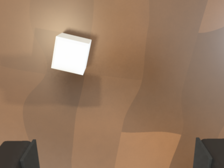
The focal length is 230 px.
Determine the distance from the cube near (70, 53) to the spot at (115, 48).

32 mm

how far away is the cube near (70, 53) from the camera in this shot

136 mm

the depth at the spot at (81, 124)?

173 mm

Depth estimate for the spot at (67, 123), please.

173 mm

